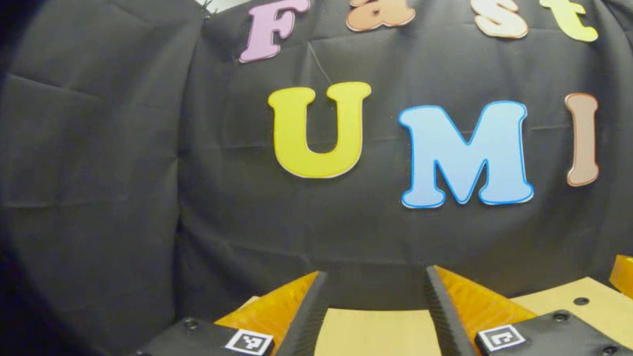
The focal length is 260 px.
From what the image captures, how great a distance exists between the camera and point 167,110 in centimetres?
87.0

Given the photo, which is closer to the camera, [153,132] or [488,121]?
[488,121]

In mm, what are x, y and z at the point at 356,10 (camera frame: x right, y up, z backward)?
(106, 630, -674)

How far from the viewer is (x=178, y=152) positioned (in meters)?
0.891

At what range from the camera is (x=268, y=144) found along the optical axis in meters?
0.775

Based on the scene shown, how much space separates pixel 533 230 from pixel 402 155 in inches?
18.45

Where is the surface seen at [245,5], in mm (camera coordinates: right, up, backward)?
(-359, 821, -846)

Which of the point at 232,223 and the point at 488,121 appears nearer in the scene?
the point at 488,121

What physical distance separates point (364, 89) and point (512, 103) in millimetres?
431

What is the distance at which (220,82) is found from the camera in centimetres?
84.5

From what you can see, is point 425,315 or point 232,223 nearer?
point 425,315

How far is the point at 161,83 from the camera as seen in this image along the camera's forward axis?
2.693 feet

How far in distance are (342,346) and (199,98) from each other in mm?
1070

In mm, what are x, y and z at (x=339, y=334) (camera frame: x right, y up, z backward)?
(41, -569, -675)

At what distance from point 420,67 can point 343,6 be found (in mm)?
403

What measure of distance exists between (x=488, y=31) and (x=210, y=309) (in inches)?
57.67

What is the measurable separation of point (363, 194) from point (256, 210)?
1.103 feet

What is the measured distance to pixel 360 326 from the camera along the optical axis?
65.5 centimetres

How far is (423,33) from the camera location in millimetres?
612

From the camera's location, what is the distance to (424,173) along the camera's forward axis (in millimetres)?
622

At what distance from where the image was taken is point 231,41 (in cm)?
85.0
